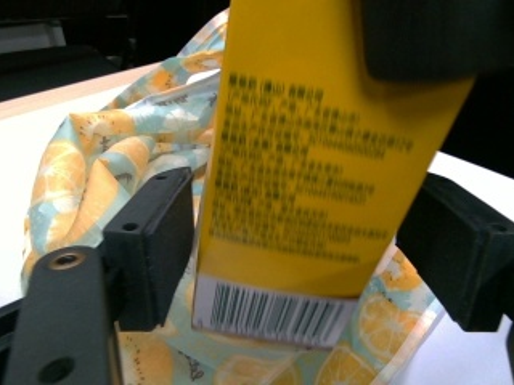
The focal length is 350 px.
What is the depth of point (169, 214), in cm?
9.3
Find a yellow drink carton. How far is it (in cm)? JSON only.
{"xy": [330, 135], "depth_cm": 5.6}
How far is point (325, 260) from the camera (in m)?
0.069
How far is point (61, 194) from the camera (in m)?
0.163
